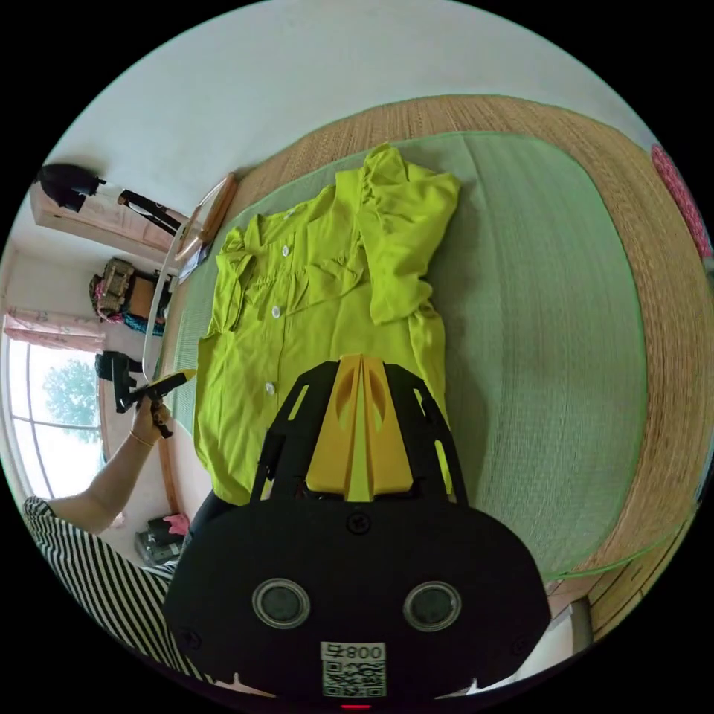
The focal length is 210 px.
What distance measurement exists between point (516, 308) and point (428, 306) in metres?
0.095

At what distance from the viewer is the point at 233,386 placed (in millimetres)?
369

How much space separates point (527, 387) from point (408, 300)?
0.152 meters

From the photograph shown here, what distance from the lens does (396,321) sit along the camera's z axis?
233 mm

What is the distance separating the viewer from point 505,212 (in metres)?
0.181

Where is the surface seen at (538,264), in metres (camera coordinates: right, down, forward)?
(0.196, -0.108, 0.164)

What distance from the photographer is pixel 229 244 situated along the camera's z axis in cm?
43.0

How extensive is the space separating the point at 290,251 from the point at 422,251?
0.799ft

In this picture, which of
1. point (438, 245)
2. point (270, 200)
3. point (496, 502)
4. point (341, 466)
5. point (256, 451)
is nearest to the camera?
point (341, 466)

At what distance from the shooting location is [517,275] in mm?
176

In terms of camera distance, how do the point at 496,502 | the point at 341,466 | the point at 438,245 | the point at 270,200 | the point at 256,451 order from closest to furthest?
the point at 341,466, the point at 496,502, the point at 438,245, the point at 256,451, the point at 270,200

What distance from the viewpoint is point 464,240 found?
205mm

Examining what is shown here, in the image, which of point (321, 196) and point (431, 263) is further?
point (321, 196)

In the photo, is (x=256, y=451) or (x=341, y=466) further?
(x=256, y=451)

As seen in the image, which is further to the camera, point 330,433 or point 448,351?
point 448,351

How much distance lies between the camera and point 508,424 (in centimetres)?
17.2

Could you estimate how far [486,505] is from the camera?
169mm

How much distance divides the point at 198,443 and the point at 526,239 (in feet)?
2.450

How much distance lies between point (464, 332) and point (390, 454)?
0.177 metres

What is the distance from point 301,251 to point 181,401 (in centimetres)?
60.4

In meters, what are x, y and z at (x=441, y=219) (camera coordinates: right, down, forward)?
(0.095, -0.169, 0.202)

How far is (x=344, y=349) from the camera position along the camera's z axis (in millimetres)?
263

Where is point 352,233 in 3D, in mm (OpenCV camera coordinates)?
(-12, -192, 276)
